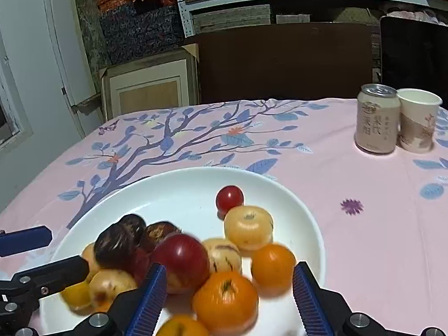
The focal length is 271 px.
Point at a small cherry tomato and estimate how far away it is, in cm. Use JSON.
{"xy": [229, 197], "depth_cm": 27.1}
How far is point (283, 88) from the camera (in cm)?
118.0
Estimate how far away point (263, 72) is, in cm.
116.8
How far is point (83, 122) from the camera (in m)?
1.418
